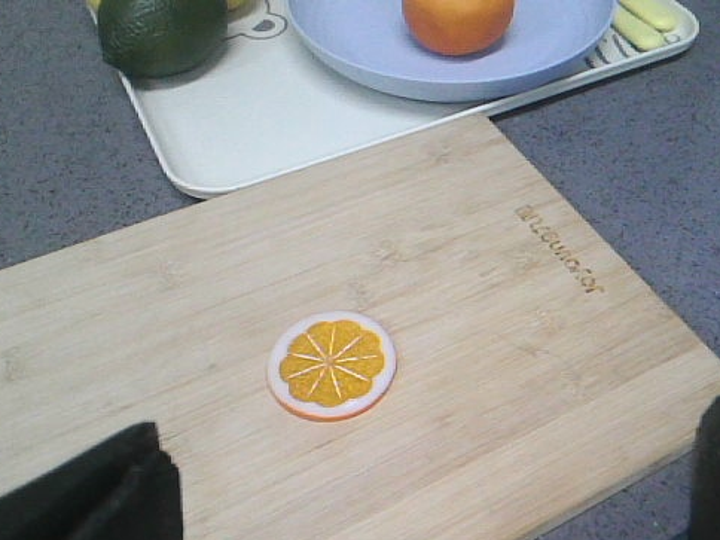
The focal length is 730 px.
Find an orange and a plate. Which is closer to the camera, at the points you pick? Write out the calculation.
Orange: pixel (455, 29), depth ≈ 46.8 cm
Plate: pixel (359, 37), depth ≈ 52.1 cm
Compare the depths: 46.8 < 52.1
Closer to the camera: orange
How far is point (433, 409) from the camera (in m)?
0.319
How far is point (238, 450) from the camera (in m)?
0.303
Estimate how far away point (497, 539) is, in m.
0.284
